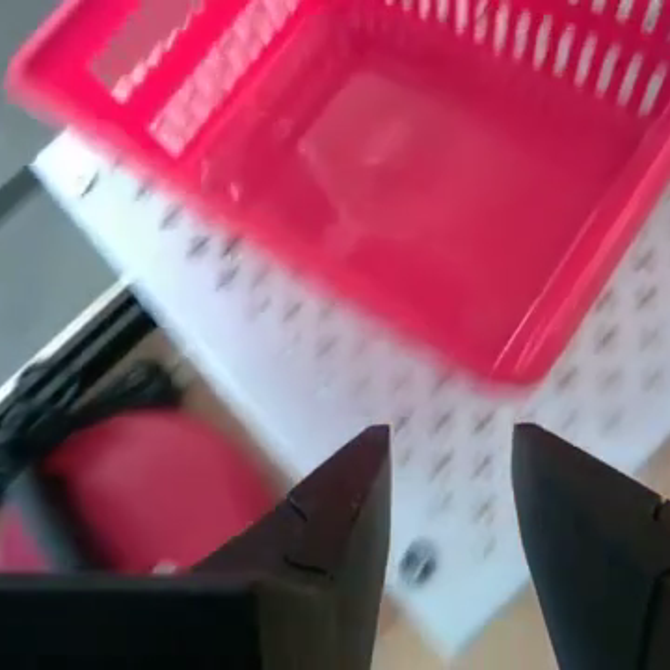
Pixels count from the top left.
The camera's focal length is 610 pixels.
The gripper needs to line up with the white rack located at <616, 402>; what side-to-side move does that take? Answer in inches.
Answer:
1.8 right
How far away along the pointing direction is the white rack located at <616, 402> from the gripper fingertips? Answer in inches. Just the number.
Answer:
1.8
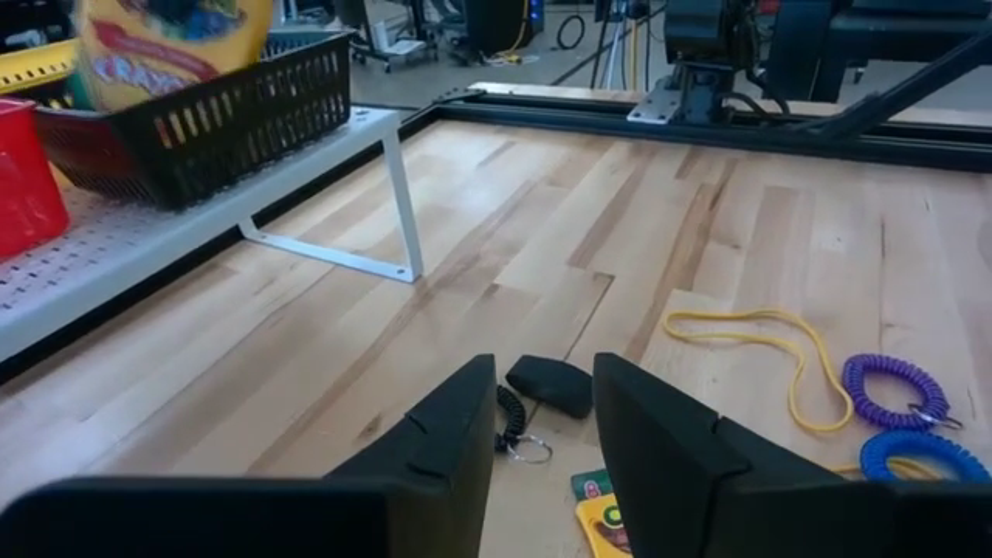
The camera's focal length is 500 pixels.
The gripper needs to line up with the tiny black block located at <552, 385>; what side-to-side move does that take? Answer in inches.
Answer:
0.8 right
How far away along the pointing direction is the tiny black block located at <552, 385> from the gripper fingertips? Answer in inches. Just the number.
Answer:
6.3
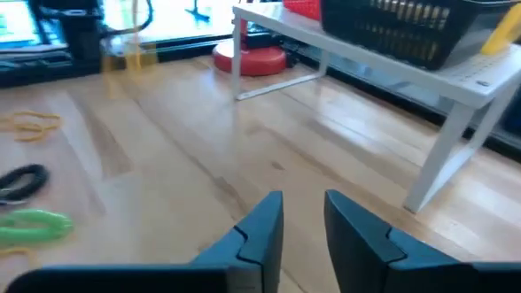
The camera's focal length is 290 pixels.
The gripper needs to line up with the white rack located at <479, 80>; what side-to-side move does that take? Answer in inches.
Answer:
5.8 right
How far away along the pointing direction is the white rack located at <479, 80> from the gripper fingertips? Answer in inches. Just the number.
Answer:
5.5
